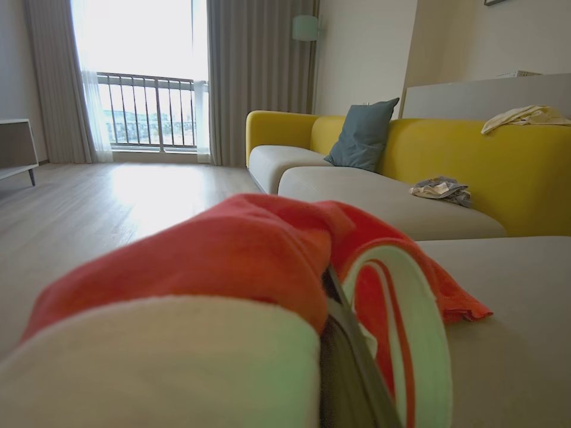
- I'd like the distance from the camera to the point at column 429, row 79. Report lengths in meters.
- 2.040 meters
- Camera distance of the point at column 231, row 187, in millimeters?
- 2579 millimeters
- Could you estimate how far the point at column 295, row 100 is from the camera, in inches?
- 143.6 inches
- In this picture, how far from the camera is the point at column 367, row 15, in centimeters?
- 241.2 centimeters
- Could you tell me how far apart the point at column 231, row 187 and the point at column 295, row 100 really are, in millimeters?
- 1695 millimeters
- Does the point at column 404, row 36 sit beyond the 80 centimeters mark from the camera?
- yes
